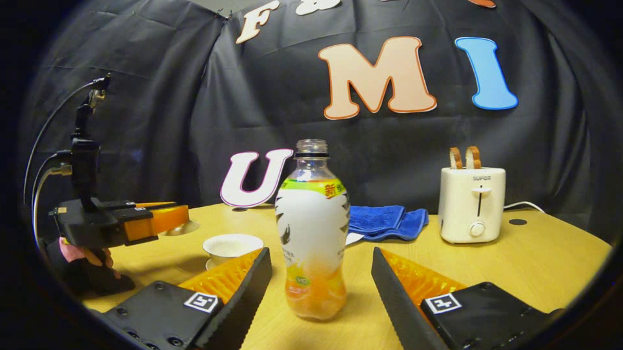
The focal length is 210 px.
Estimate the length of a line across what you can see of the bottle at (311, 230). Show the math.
True span ≈ 6.2 cm
Edge pixels: (277, 230), (348, 230)
Span in the image = 348 - 277 = 71 px
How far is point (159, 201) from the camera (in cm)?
74.1
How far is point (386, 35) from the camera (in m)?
0.595
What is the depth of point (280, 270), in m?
0.297
